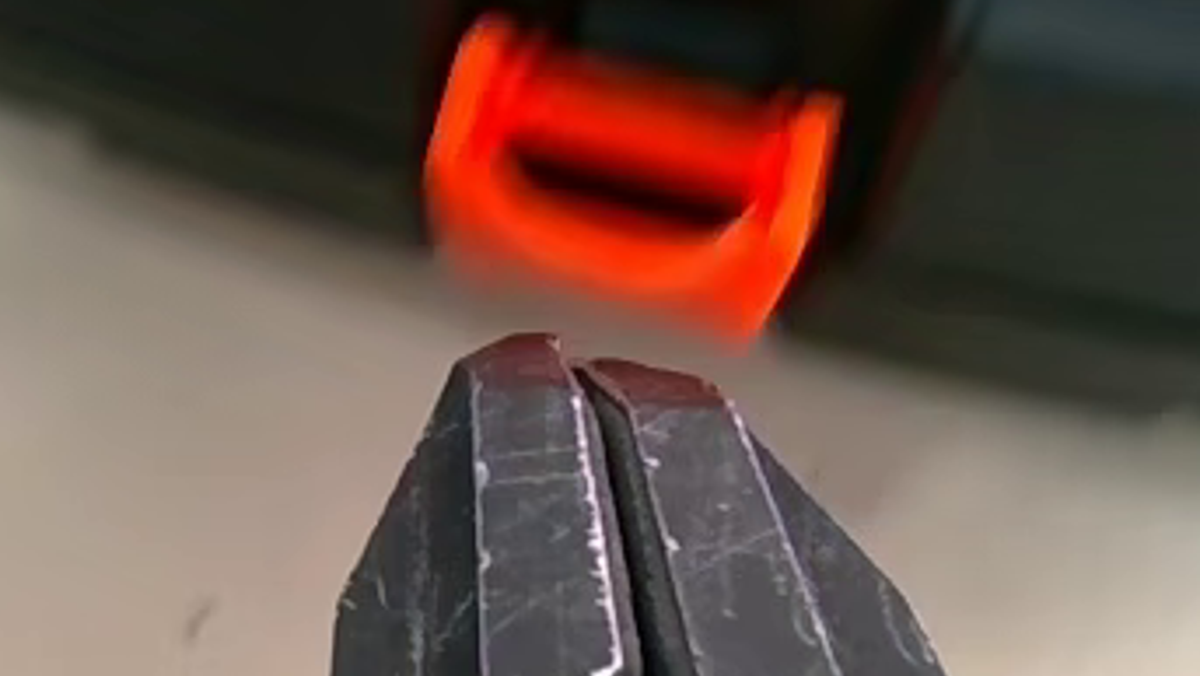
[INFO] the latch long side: 31 millimeters
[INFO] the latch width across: 17 millimeters
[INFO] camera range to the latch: 109 millimeters
